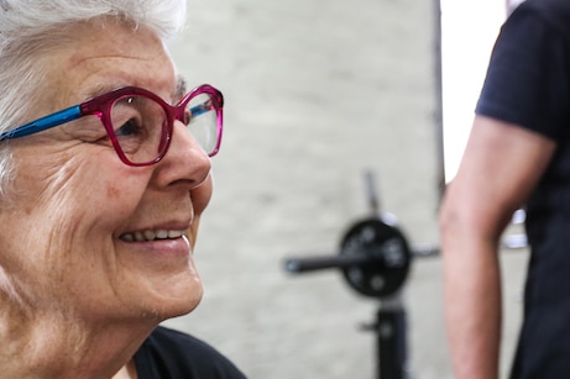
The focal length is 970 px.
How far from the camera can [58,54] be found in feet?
2.52

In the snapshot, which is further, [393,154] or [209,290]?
[393,154]

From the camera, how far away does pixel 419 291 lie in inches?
149

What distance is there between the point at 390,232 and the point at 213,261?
1.72 ft

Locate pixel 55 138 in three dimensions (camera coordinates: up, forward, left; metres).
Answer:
(0.04, 0.76, 0.18)

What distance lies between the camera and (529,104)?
3.71ft

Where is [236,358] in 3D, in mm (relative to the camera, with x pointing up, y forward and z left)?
(-505, 2859, 144)

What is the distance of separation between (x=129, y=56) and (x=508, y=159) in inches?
20.9

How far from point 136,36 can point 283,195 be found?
2329mm

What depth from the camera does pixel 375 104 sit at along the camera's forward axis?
3.62 meters

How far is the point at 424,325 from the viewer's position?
3807 mm

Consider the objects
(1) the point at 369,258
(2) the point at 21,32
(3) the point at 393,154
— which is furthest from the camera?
(3) the point at 393,154

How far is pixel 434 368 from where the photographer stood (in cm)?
387

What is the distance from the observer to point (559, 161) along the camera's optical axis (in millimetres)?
1154

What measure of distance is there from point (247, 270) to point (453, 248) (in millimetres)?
1780

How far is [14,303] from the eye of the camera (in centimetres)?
79

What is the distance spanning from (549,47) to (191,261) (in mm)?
543

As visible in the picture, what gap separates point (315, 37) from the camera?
3.31 m

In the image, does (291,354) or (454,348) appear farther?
(291,354)

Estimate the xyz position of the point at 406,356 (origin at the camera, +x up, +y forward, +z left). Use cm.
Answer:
(-46, 264, -33)

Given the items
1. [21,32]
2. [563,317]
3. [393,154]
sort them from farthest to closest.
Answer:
[393,154]
[563,317]
[21,32]

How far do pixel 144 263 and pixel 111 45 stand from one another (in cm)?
18

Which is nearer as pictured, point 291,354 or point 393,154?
point 291,354
